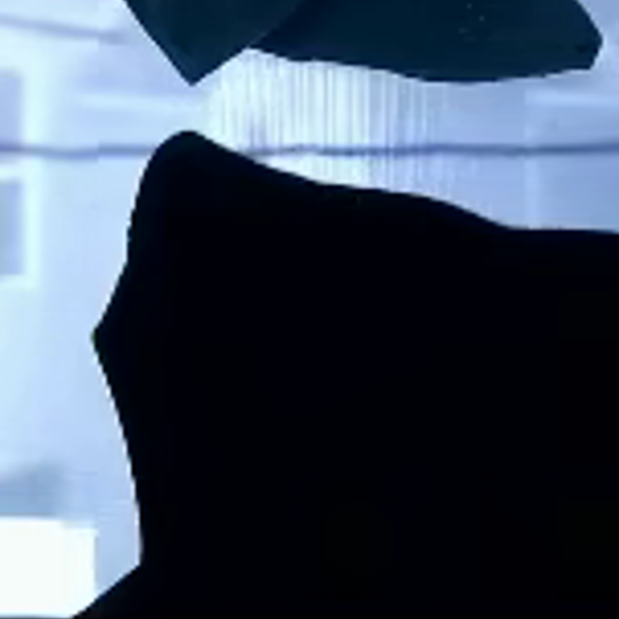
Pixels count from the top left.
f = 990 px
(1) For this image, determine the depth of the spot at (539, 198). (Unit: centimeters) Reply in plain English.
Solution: About 28.8 cm from the camera.
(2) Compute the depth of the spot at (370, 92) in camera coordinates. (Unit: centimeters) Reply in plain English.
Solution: Roughly 28.3 cm from the viewpoint.
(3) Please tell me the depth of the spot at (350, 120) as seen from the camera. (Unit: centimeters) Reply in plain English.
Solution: It's about 28.3 cm away.
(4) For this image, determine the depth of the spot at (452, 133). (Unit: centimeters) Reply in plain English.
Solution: Looks like 28.6 cm.
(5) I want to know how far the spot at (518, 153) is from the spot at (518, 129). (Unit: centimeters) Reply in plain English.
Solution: I'd say 0.7 cm.
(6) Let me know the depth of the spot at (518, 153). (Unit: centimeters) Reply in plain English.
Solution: I'd say 28.8 cm.
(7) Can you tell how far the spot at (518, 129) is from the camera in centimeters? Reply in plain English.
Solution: Roughly 28.8 cm.
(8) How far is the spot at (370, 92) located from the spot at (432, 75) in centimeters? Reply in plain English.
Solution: About 1.8 cm apart.
